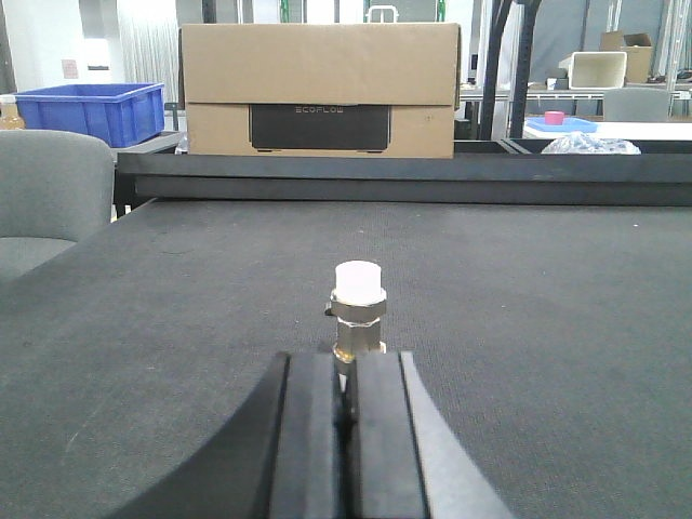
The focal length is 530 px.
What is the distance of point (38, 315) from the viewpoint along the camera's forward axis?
0.522 meters

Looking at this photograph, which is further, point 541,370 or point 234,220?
point 234,220

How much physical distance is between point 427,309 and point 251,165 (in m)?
0.469

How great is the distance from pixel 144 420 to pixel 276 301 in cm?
20.0

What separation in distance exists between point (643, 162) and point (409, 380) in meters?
0.919

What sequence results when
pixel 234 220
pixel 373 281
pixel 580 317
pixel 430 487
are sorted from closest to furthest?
pixel 430 487 < pixel 373 281 < pixel 580 317 < pixel 234 220

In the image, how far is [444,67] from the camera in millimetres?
859

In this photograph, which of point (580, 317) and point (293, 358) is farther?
point (580, 317)

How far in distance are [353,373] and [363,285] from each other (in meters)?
0.266

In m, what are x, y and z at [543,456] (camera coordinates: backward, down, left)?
(-0.335, 0.137, -0.130)

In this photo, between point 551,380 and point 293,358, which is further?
point 551,380

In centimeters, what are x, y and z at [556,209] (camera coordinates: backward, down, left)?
(-86.9, -4.3, -35.9)

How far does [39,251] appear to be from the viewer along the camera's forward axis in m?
1.142

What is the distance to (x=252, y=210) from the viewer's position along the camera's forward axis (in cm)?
87.1

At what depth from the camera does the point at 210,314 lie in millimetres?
518

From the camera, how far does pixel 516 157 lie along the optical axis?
0.886m

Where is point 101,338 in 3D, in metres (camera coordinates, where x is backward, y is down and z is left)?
(-0.475, 0.091, 0.205)

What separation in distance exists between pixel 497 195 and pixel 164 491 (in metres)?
0.880

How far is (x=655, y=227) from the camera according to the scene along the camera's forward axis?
2.552 ft

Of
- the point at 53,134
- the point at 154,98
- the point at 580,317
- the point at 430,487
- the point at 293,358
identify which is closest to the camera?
the point at 430,487

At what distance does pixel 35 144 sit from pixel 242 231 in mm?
662

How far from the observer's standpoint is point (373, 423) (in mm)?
83

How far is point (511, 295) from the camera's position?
0.562 metres
